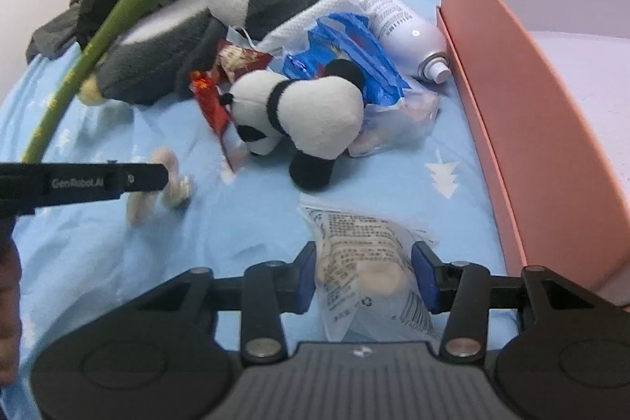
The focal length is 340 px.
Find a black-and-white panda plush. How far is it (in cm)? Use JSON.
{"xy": [318, 112], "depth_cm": 21.9}
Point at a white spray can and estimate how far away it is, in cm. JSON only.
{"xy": [410, 40], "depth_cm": 28.7}
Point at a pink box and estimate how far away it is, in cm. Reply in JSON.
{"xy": [589, 67], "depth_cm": 31.0}
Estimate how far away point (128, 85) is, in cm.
29.2
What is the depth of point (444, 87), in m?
0.303
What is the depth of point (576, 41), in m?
0.341
